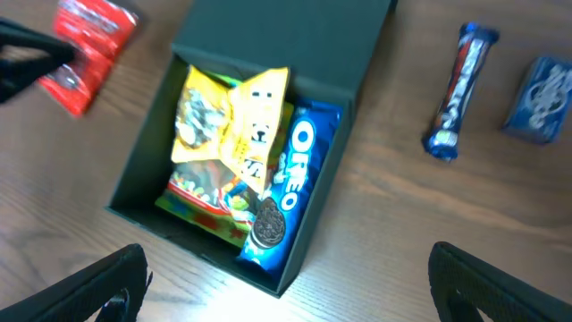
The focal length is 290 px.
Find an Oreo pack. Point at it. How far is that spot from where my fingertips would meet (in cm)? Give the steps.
Where the fingertips would meet: pixel (282, 266), depth ≈ 9.5 cm
Oreo pack: pixel (284, 198), depth ≈ 26.8 cm
Ahead = object depth - fingertip depth = 26.8 - 9.5 = 17.3 cm
Right of the fingertips ≈ 0.1 cm
Down from the fingertips ≈ 0.1 cm
Total distance = √(ahead² + right² + down²) = √(17.3² + 0.1² + 0.1²) = 17.3 cm
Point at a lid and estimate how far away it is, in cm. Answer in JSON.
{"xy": [313, 36], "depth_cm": 27.0}
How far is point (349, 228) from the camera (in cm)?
31.1
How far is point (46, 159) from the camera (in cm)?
42.5
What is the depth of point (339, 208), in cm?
31.7
